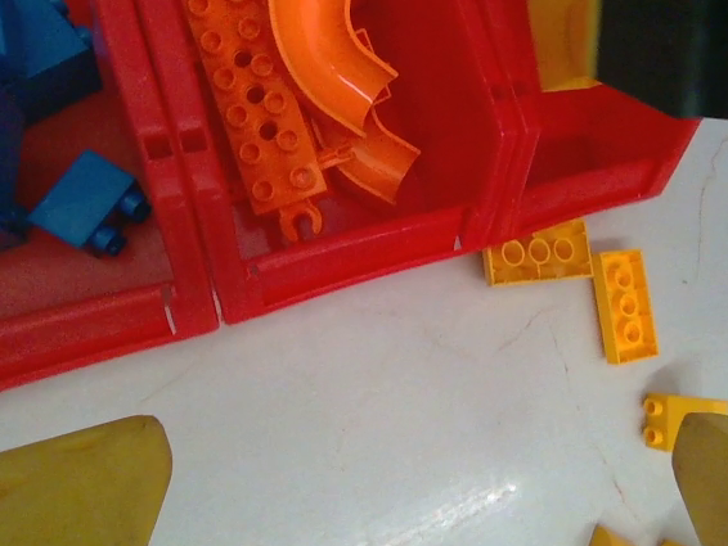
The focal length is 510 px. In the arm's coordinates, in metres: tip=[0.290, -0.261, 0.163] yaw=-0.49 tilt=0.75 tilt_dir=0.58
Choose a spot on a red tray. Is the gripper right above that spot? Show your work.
Red tray: pixel (75, 308)
Where the gripper would land: (288, 390)
Offset right in the image: about -0.076 m
Offset up in the image: about 0.031 m
Image right, in the arm's axes = (cos(yaw), sin(yaw)) = (cos(-0.49), sin(-0.49)) = (0.882, -0.471)
Image up, in the arm's axes = (-sin(yaw), cos(yaw)) = (0.471, 0.882)
Move = offset right * image right + offset up * image up = -0.076 * (0.882, -0.471) + 0.031 * (0.471, 0.882) = (-0.052, 0.063) m
Goal = tip + move = (0.290, -0.261) + (-0.052, 0.063) = (0.238, -0.198) m
Length of the move = sqrt((-0.052)^2 + 0.063^2) = 0.082 m
Lined up (within 0.02 m)? 0.082 >= 0.02, so no
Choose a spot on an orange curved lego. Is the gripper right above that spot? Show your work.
Orange curved lego: pixel (381, 163)
Where the gripper would land: (288, 390)
Offset right in the image: about 0.035 m
Offset up in the image: about 0.102 m
Image right, in the arm's axes = (cos(yaw), sin(yaw)) = (cos(-0.49), sin(-0.49)) = (0.882, -0.471)
Image up, in the arm's axes = (-sin(yaw), cos(yaw)) = (0.471, 0.882)
Move = offset right * image right + offset up * image up = 0.035 * (0.882, -0.471) + 0.102 * (0.471, 0.882) = (0.079, 0.073) m
Goal = tip + move = (0.290, -0.261) + (0.079, 0.073) = (0.369, -0.188) m
Length of the move = sqrt(0.079^2 + 0.073^2) = 0.108 m
Lined up (within 0.02 m)? 0.108 >= 0.02, so no
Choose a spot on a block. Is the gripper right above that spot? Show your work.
Block: pixel (621, 289)
Where the gripper would land: (288, 390)
Offset right in the image: about 0.184 m
Offset up in the image: about 0.050 m
Image right, in the arm's axes = (cos(yaw), sin(yaw)) = (cos(-0.49), sin(-0.49)) = (0.882, -0.471)
Image up, in the arm's axes = (-sin(yaw), cos(yaw)) = (0.471, 0.882)
Move = offset right * image right + offset up * image up = 0.184 * (0.882, -0.471) + 0.050 * (0.471, 0.882) = (0.186, -0.043) m
Goal = tip + move = (0.290, -0.261) + (0.186, -0.043) = (0.476, -0.304) m
Length of the move = sqrt(0.186^2 + (-0.043)^2) = 0.191 m
Lined up (within 0.02 m)? 0.191 >= 0.02, so no
